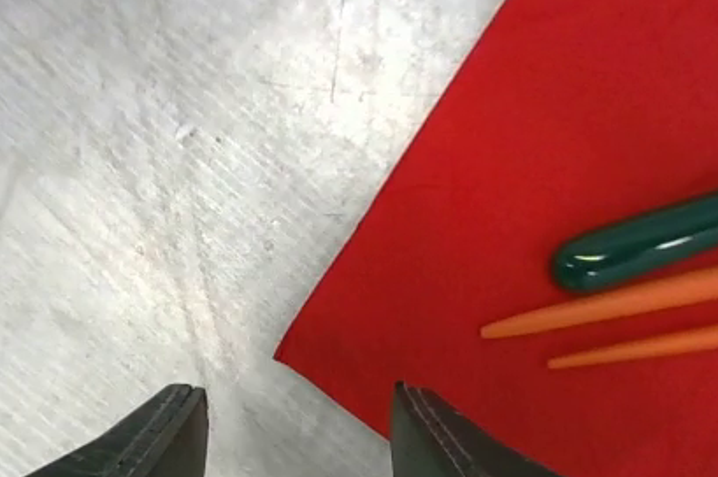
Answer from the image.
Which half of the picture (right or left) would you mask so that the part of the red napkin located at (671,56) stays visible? left
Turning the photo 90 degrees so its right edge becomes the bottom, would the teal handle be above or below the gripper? below
